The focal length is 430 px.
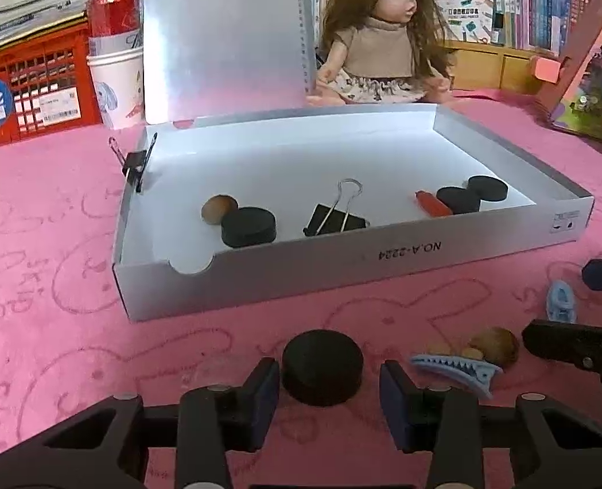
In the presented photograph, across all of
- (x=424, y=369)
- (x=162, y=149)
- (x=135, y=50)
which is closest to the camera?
(x=424, y=369)

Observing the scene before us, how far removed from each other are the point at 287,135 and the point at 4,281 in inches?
10.86

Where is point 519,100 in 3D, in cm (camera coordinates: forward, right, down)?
(62.1, 35.9, -24.6)

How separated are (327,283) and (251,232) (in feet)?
0.20

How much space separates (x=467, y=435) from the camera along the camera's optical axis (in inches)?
2.87

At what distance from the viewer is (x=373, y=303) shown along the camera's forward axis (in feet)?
0.69

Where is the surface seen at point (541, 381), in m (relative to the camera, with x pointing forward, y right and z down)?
(0.164, 0.108, 0.061)

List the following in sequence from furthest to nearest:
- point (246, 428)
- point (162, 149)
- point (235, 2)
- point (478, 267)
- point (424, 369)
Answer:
point (235, 2)
point (162, 149)
point (478, 267)
point (424, 369)
point (246, 428)

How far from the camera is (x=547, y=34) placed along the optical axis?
64.8cm

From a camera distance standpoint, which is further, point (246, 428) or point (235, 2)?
point (235, 2)

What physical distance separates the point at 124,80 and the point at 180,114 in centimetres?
8.5

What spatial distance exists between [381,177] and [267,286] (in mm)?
167

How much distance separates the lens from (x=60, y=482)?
55mm

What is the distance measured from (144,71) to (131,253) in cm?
34.3

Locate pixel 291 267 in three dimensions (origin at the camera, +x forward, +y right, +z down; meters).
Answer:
(0.204, -0.004, 0.011)

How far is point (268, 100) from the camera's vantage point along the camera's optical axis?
516 mm

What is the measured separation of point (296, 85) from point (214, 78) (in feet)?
0.34

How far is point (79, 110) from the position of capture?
513 millimetres

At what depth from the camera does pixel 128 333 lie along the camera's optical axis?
0.19 meters

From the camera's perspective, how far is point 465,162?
36.6cm

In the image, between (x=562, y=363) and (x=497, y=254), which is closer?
(x=562, y=363)

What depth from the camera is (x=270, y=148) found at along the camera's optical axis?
1.250 feet

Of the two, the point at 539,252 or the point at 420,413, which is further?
the point at 539,252
